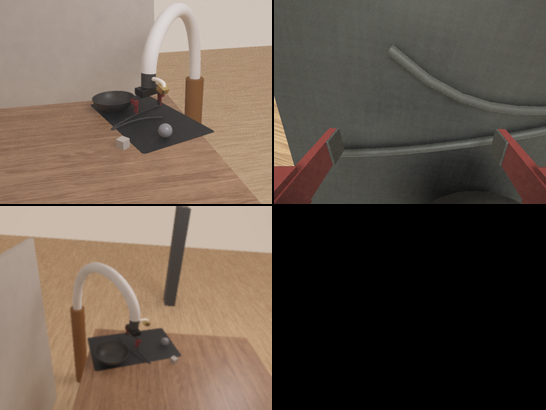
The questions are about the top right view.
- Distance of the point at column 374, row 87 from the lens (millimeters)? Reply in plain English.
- Its depth is about 116 millimetres.
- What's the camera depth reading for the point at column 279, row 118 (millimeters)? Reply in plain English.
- Roughly 136 millimetres from the viewpoint.
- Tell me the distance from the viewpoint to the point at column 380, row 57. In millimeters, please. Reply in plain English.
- Close to 106 millimetres.
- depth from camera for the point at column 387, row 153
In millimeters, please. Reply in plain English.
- Approximately 139 millimetres.
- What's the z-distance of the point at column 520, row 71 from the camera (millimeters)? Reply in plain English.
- About 104 millimetres from the camera.
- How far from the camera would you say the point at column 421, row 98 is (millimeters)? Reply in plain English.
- Its depth is about 118 millimetres.
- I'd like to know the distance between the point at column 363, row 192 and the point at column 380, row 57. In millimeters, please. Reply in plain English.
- Around 154 millimetres.
